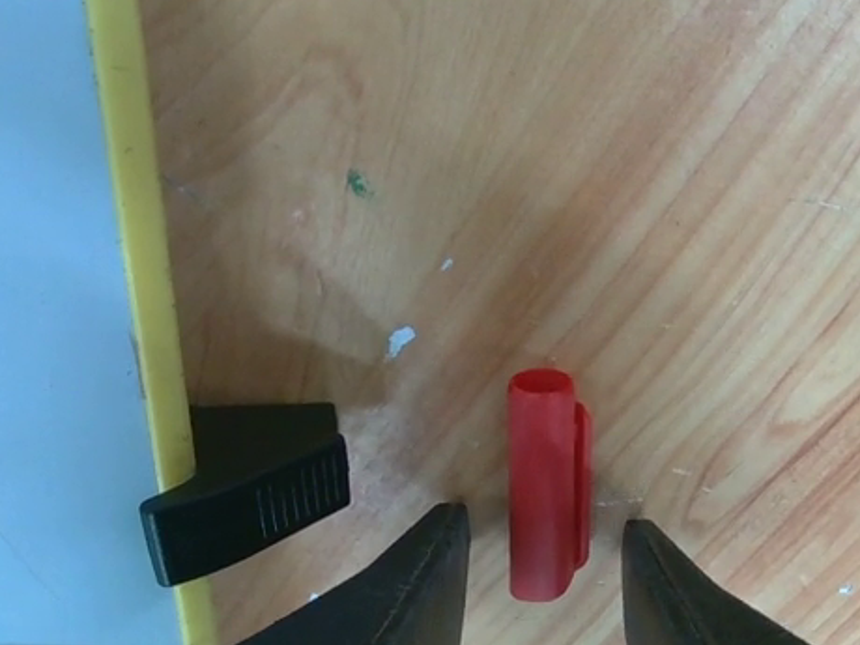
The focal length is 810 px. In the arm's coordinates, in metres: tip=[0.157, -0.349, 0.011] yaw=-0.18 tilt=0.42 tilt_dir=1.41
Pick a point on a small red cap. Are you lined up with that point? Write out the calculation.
Small red cap: pixel (550, 419)
Spot straight below the gripper: (541, 529)
Offset right in the picture ≈ 0.002 m
Offset up in the picture ≈ 0.025 m
Picture right, in the arm's axes = (cos(yaw), sin(yaw)) = (cos(-0.18), sin(-0.18)) = (0.984, -0.179)
Picture up, in the arm's axes = (-sin(yaw), cos(yaw)) = (0.179, 0.984)
Move = offset right × picture right + offset up × picture up = 0.002 × (0.984, -0.179) + 0.025 × (0.179, 0.984) = (0.006, 0.024) m
Target = tip + move = (0.157, -0.349) + (0.006, 0.024) = (0.163, -0.325) m
Length of the move = √(0.006² + 0.024²) = 0.025 m
Lined up (within 0.02 m)? 0.025 ≥ 0.02, so no
